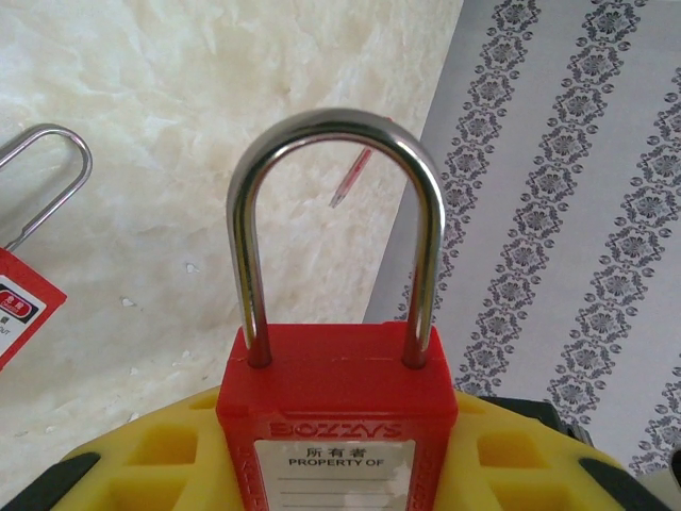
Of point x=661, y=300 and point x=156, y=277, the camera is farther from point x=661, y=300.
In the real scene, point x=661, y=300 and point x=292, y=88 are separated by 59.4 centimeters, point to point.
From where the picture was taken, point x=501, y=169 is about 67.1 centimeters away.
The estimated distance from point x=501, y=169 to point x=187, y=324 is 55.6 centimeters.
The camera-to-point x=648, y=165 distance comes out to 58.8 centimeters.
